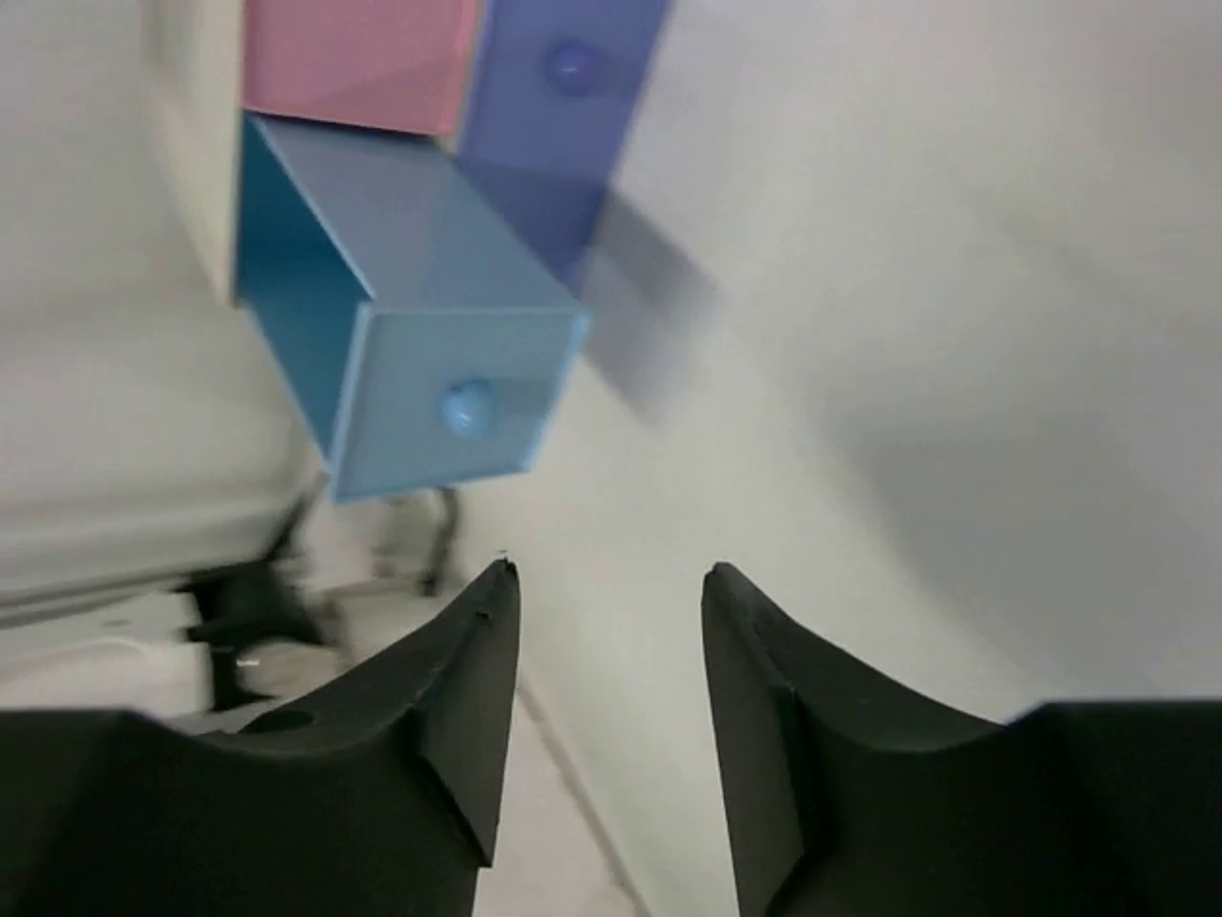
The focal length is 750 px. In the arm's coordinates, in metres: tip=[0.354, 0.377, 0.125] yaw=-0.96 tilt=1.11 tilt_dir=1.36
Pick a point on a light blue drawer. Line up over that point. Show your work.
Light blue drawer: pixel (422, 335)
Where the gripper would land: (971, 498)
Gap right in the picture ≈ -0.090 m
Gap up in the picture ≈ 0.049 m
Picture right, in the arm's axes = (cos(yaw), sin(yaw)) = (cos(-0.96), sin(-0.96)) = (0.574, -0.819)
Picture up, in the arm's axes = (-sin(yaw), cos(yaw)) = (0.819, 0.574)
Move = gap right · picture right + gap up · picture up = -0.090 · (0.574, -0.819) + 0.049 · (0.819, 0.574) = (-0.012, 0.102) m
Goal = tip + move = (0.354, 0.377) + (-0.012, 0.102) = (0.342, 0.479) m
Length of the move = √((-0.012)² + 0.102²) = 0.103 m
Lined up before moving (within 0.02 m)? 0.103 ≥ 0.02, so no
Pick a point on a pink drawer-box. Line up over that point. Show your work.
Pink drawer-box: pixel (384, 65)
Where the gripper would land: (971, 498)
Gap right in the picture ≈ -0.163 m
Gap up in the picture ≈ 0.148 m
Picture right, in the arm's axes = (cos(yaw), sin(yaw)) = (cos(-0.96), sin(-0.96)) = (0.574, -0.819)
Picture up, in the arm's axes = (-sin(yaw), cos(yaw)) = (0.819, 0.574)
Move = gap right · picture right + gap up · picture up = -0.163 · (0.574, -0.819) + 0.148 · (0.819, 0.574) = (0.028, 0.218) m
Goal = tip + move = (0.354, 0.377) + (0.028, 0.218) = (0.382, 0.595) m
Length of the move = √(0.028² + 0.218²) = 0.220 m
Lined up before moving (within 0.02 m)? 0.220 ≥ 0.02, so no
